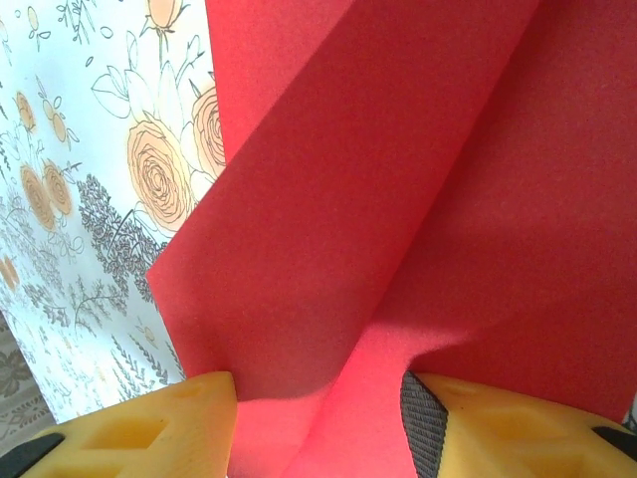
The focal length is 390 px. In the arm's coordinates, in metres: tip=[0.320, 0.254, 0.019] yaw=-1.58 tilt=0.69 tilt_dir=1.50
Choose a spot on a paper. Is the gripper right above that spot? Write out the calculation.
Paper: at (398, 179)
Where the gripper would land: (332, 381)
Gap right in the picture ≈ 0.013 m
Gap up in the picture ≈ 0.051 m
Picture right, in the arm's axes = (cos(yaw), sin(yaw)) = (cos(-1.58), sin(-1.58)) = (-0.009, -1.000)
Picture up, in the arm's axes = (-sin(yaw), cos(yaw)) = (1.000, -0.009)
Move = gap right * picture right + gap up * picture up = 0.013 * (-0.009, -1.000) + 0.051 * (1.000, -0.009) = (0.051, -0.013) m
New position = tip + move = (0.320, 0.254) + (0.051, -0.013) = (0.371, 0.241) m
Distance to move = sqrt(0.051^2 + (-0.013)^2) = 0.053 m
Lined up (within 0.02 m)? 0.053 >= 0.02, so no
